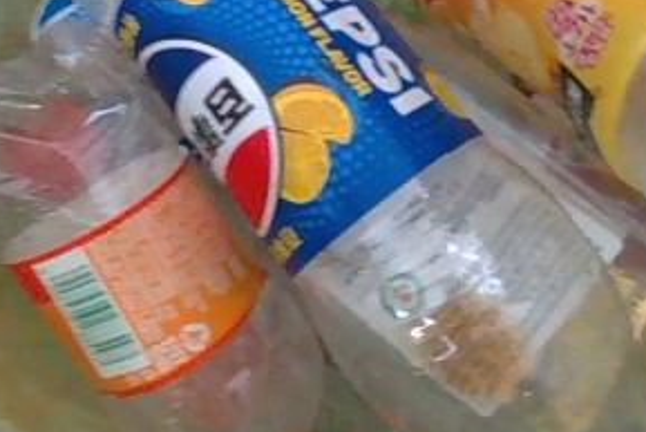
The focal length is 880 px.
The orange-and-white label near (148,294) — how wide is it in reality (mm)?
My estimate is 48 millimeters.
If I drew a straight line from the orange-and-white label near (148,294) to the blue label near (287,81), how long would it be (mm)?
Looks like 60 millimeters.
